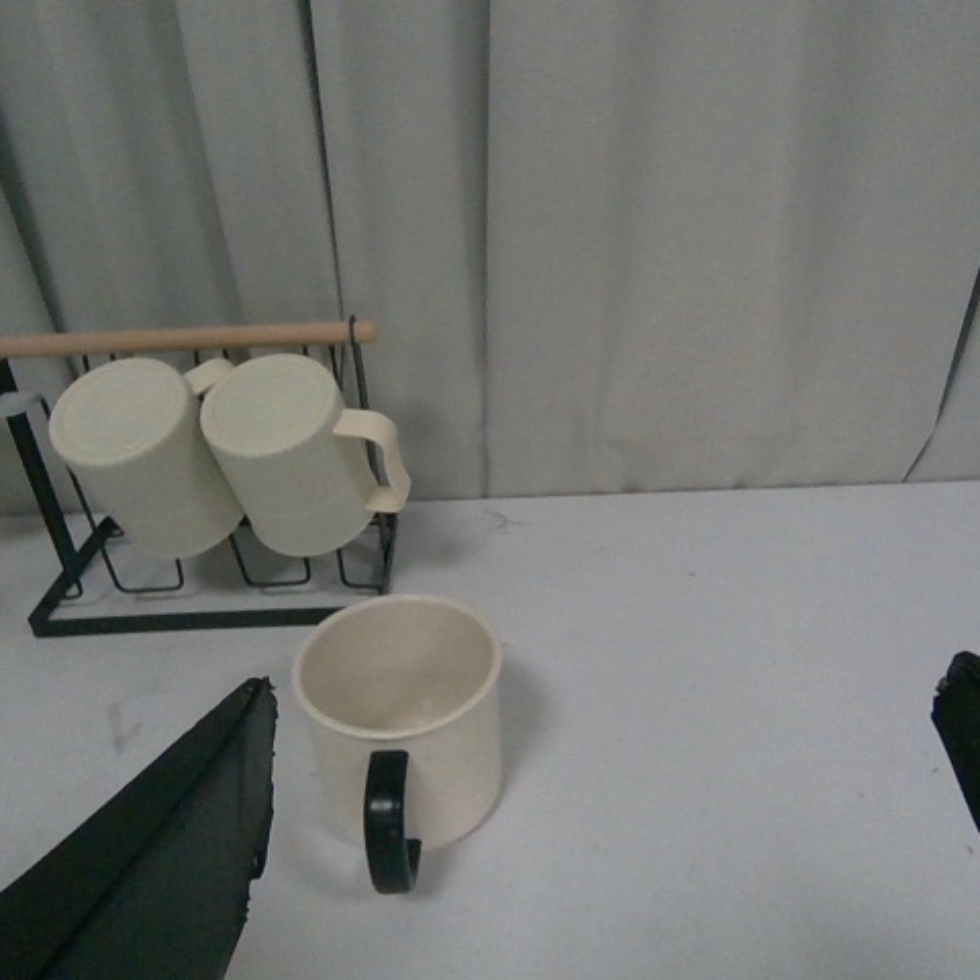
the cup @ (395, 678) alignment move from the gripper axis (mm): left: 68, down: 228
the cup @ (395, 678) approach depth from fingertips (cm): 25.0
